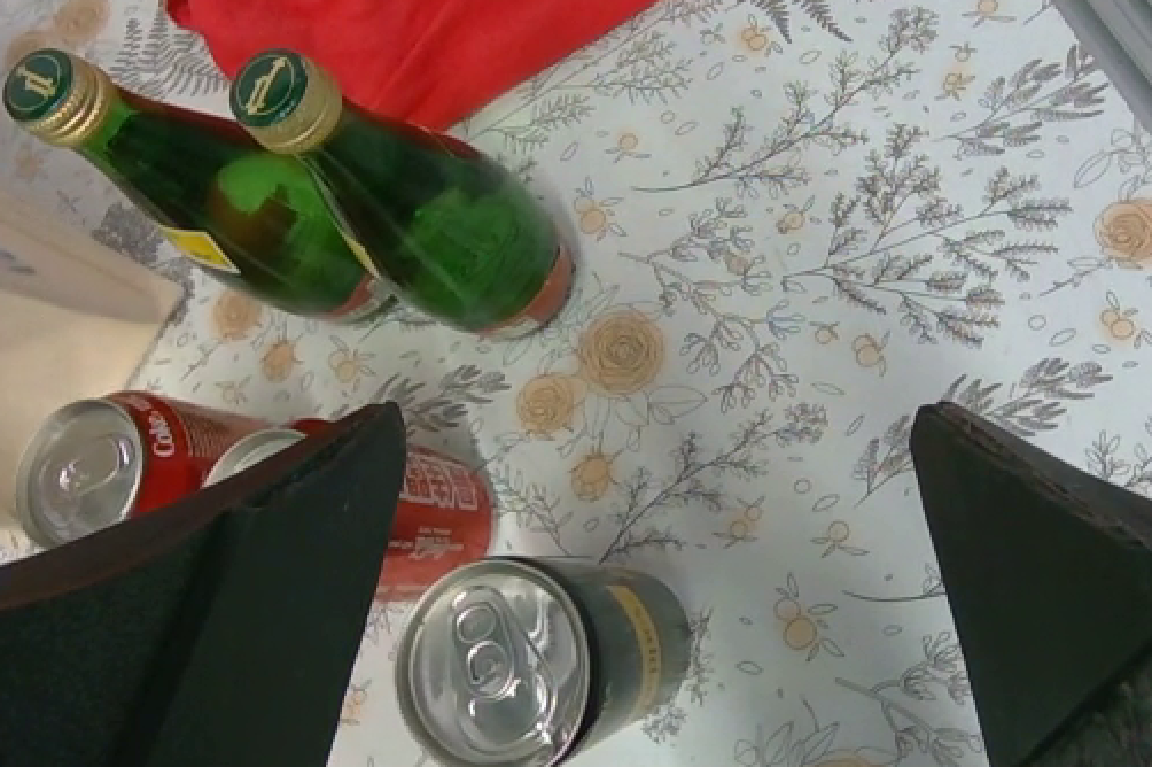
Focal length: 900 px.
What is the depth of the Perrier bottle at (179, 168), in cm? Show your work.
Actual span ≈ 17.4 cm
Endpoints: (21, 63), (380, 302)
Span in the image = √((380 - 21)² + (302 - 63)²) = 431 px
Depth = focal length × actual span / span in the image = 900 × 17.4 / 431 = 36.3 cm
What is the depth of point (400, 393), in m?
0.423
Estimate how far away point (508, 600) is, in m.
0.238
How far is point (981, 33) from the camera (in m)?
0.409
